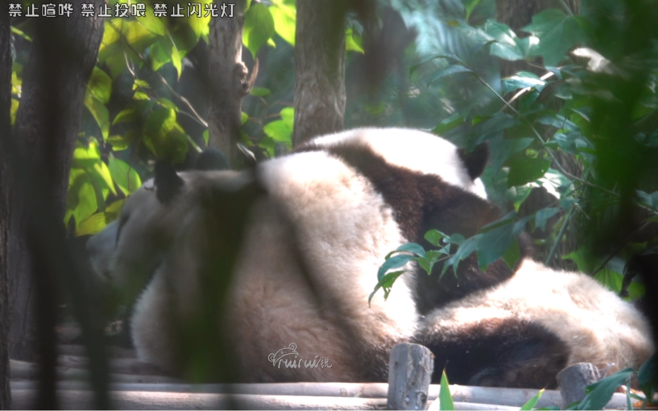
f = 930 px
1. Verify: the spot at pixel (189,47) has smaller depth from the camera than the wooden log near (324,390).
Yes.
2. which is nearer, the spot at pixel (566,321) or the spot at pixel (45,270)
The spot at pixel (45,270).
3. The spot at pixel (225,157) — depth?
Approx. 143 centimeters.
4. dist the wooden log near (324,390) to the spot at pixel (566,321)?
Approx. 85 centimeters.
